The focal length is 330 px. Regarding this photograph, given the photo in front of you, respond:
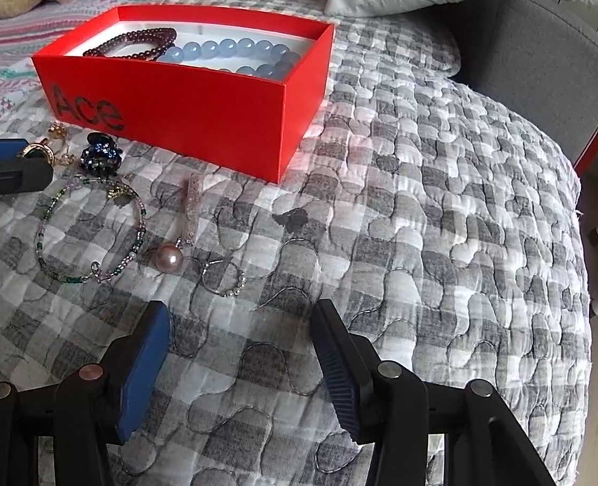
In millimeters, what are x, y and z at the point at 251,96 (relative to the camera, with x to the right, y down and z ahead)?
(-18, -61, 125)

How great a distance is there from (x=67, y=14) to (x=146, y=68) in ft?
2.000

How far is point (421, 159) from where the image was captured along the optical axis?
191 millimetres

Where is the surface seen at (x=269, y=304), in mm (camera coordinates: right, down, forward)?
(-11, 24, 128)

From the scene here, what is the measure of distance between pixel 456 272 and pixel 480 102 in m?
0.195

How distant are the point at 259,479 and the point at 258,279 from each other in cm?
7.9

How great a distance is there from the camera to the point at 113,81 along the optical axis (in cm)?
13.7

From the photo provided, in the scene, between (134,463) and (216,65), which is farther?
(216,65)

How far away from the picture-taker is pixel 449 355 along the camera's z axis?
0.410 feet

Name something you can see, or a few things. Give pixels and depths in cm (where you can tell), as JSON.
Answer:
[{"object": "box", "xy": [199, 105], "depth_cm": 13.7}, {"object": "pink pearl", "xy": [168, 258], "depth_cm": 12.7}, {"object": "glittery strip", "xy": [194, 201], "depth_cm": 15.2}, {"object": "small silver ring", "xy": [223, 278]}]

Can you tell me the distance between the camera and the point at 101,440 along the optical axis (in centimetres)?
5.2

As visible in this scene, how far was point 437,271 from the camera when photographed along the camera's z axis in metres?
0.146

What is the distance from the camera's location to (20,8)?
42.5 cm

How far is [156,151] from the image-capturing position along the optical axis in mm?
170

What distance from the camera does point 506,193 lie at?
0.184 m

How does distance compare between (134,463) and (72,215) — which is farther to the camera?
(72,215)

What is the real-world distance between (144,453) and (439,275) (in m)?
0.144

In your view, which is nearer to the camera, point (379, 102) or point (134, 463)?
point (134, 463)
